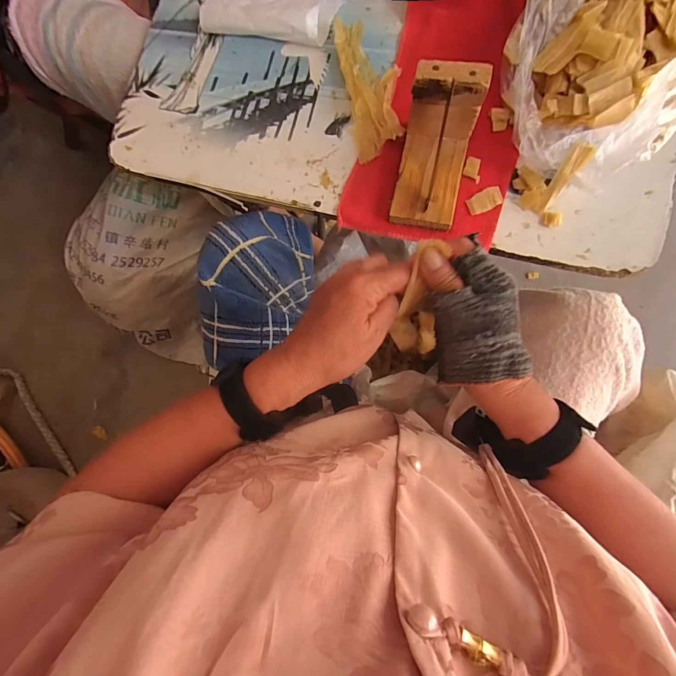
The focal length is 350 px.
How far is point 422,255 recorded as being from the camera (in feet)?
0.84

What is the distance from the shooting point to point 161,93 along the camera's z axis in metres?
0.41

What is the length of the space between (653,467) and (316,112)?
1.763 feet

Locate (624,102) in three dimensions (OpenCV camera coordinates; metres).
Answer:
(0.245, -0.201, 0.301)

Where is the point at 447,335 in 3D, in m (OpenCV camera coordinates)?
(0.079, -0.002, 0.252)

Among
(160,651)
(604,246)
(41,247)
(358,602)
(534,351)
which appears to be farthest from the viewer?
(41,247)

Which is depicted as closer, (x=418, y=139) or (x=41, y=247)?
(x=418, y=139)

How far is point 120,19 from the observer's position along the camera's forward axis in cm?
46.6

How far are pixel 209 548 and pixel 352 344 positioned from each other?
5.87 inches

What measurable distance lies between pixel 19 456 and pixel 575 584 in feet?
3.75

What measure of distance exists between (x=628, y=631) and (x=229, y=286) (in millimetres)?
399

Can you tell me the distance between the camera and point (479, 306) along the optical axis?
0.787 ft

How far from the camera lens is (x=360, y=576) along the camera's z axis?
0.521ft

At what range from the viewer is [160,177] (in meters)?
0.40

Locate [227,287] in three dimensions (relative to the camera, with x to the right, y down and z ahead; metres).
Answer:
(-0.125, -0.057, 0.394)

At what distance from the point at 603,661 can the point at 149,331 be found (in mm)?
871

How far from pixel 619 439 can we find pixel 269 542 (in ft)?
1.86

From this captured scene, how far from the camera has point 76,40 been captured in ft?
1.52

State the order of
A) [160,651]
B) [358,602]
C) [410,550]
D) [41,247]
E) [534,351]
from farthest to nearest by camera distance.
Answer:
1. [41,247]
2. [534,351]
3. [410,550]
4. [358,602]
5. [160,651]

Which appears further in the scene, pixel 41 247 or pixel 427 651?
pixel 41 247

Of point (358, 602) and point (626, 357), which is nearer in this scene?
point (358, 602)

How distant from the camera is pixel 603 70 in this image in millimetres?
302

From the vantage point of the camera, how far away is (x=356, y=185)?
364 millimetres
